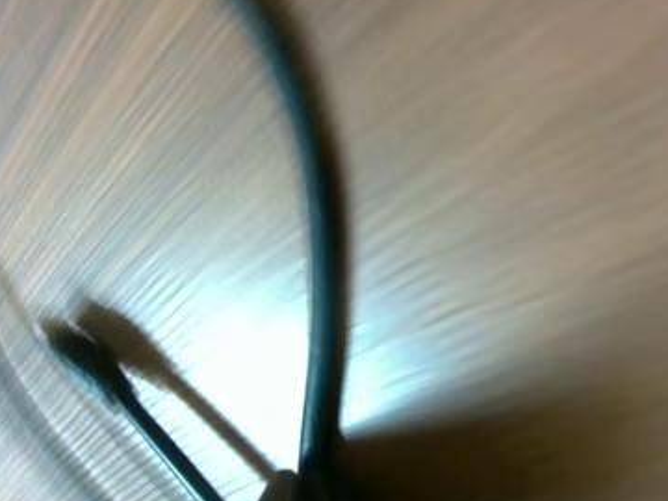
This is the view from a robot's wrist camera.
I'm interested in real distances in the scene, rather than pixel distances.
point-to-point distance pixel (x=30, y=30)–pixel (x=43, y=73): 0.4 inches
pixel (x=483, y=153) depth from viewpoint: 3.0 inches
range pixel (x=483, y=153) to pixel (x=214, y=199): 1.8 inches
